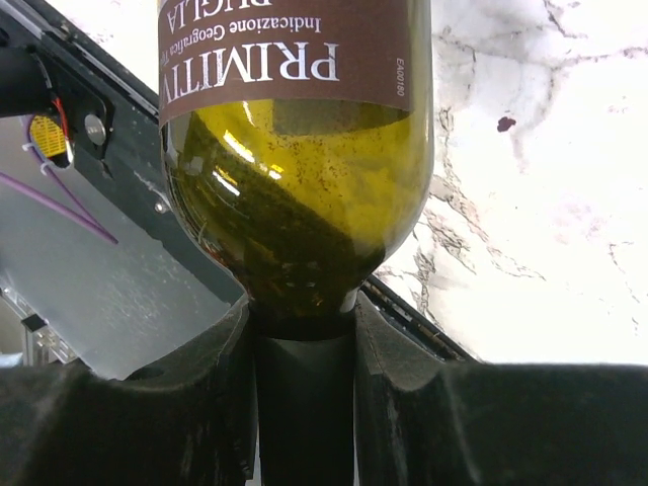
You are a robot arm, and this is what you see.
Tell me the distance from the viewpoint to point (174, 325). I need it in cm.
47.9 centimeters.

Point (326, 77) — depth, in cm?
8.8 centimeters, roughly.

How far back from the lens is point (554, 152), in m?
Looks like 0.214 meters.

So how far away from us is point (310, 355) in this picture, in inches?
Point (310, 355) sits about 4.4 inches away.

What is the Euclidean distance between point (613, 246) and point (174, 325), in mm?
They're about 442 millimeters apart.

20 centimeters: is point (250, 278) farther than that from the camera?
no

